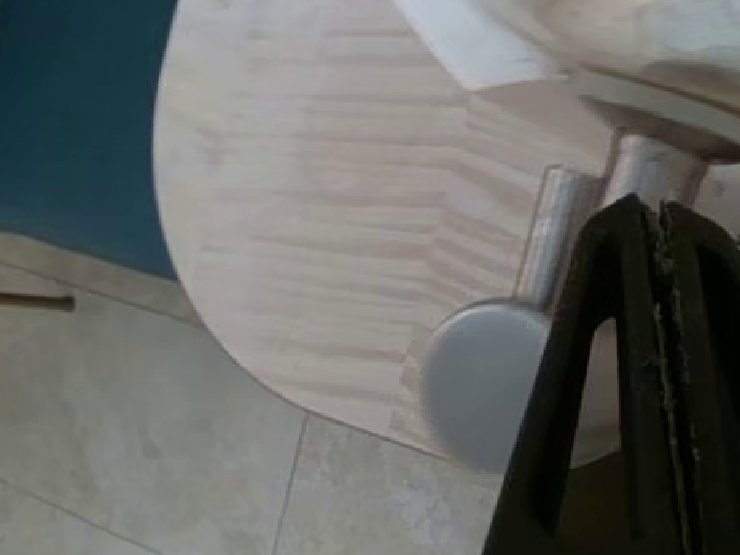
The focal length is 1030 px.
Check the photo: how much farther is the spot at (379, 19) than the spot at (697, 0) in mm?
Answer:
365
Which is closer to the camera if you compare the spot at (704, 147) and the spot at (390, 287)?
Answer:
spot at (704, 147)
Looking at this photo, what's the depth of the spot at (389, 237) in mm?
Answer:
475
At what distance from the camera does the spot at (390, 404) appear in mm?
Answer:
464
Next, the distance between the spot at (390, 287) and the spot at (295, 2). Answer in mm.
Answer:
156
How far is it from the spot at (379, 19) over to the spot at (704, 147) in mm?
Answer:
369
Estimate the real-world distance between the spot at (389, 237) and the spot at (390, 404). Answer in mm.
Answer:
76
